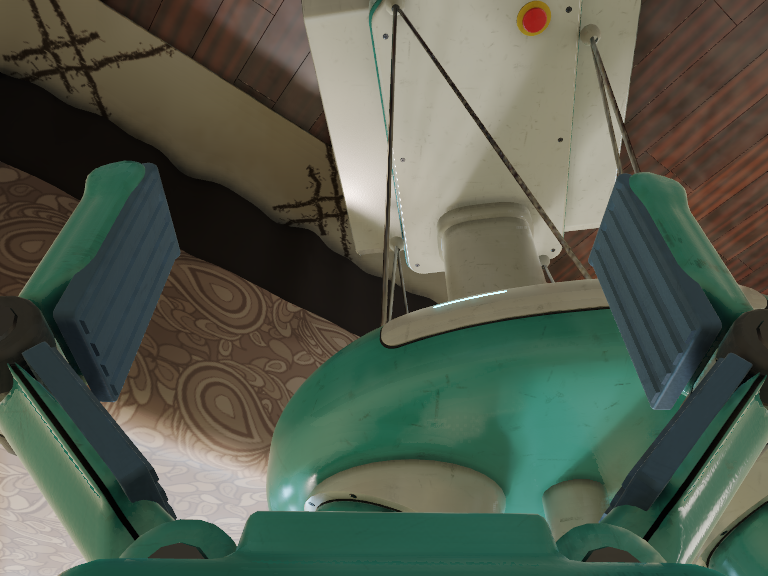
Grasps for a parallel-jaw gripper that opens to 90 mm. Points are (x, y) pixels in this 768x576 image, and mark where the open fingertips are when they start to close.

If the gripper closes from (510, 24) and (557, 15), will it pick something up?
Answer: Yes

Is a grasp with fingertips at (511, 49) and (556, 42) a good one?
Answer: No

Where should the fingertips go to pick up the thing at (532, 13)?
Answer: [[515, 30], [552, 6]]

